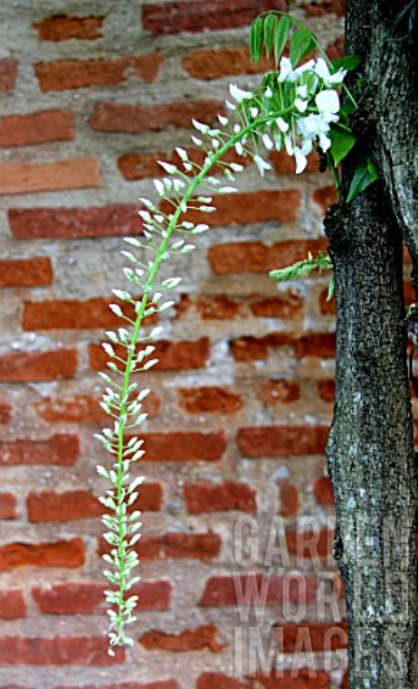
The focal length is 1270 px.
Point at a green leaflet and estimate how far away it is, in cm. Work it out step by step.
Position in the image: (282, 36)
Edges: (276, 65), (286, 15)
Size in the image = √((286 − 276)² + (65 − 15)²) = 51 px
Actual size ≈ 6.4 cm
Distance from the camera = focal length × actual size ÷ size in the image = 1270 × 6.4 ÷ 51 = 159.4 cm
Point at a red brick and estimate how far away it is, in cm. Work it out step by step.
Position in the image: (247, 208)
Edges: (161, 210), (299, 203)
Size in the image = √((299 − 161)² + (210 − 203)²) = 138 px
Actual size ≈ 23.7 cm
Distance from the camera = focal length × actual size ÷ size in the image = 1270 × 23.7 ÷ 138 = 218.1 cm
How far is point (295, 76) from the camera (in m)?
1.500
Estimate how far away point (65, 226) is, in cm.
222.4
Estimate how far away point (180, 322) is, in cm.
220.6
